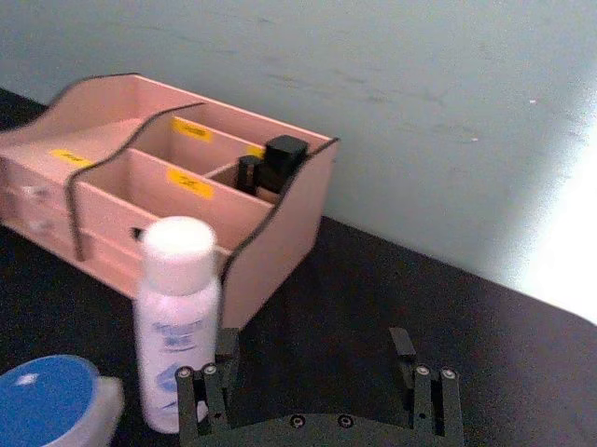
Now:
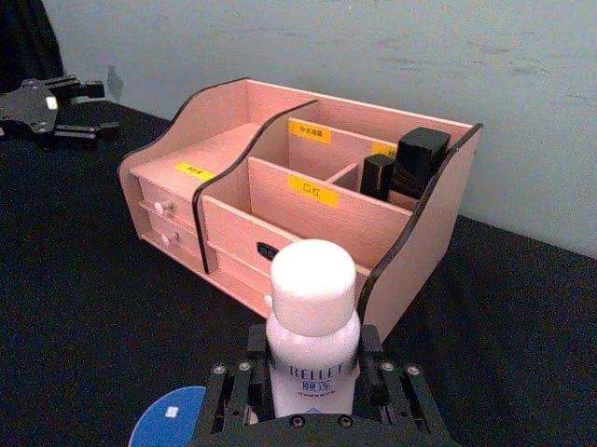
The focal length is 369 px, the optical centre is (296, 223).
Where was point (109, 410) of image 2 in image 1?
out of view
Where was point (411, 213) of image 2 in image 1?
[272, 206]
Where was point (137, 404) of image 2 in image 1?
out of view
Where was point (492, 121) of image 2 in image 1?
[353, 138]
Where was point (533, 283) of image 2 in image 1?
[377, 273]
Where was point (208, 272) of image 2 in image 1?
[82, 259]
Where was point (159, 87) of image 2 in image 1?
[38, 69]
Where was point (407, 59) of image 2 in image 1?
[286, 77]
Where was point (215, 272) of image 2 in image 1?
[90, 259]
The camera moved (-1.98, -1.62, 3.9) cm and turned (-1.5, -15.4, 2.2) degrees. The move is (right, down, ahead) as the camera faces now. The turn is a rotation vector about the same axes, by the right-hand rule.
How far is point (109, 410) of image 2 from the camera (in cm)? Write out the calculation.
Match in image 1: out of view, so can't triangulate
Estimated depth ≈ 24.6 cm
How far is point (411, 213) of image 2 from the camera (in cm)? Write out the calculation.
Match in image 1: (272, 206)
Lens distortion: small
With the camera's turn undone = (272, 206) rotated by (1.5, 15.4, -2.2) degrees = (371, 195)
Shift in x = 371 − 411 = -40 px
Pixels from centre = 371 − 296 = 75 px
Depth = (focal length × move right − pixels from centre × move ahead) ÷ shift = (369 × (-1.98) − 75 × 3.9) ÷ (-40) = (-730.62 − 292.5) ÷ (-40) = -1023.12 ÷ (-40) = 25.6 cm
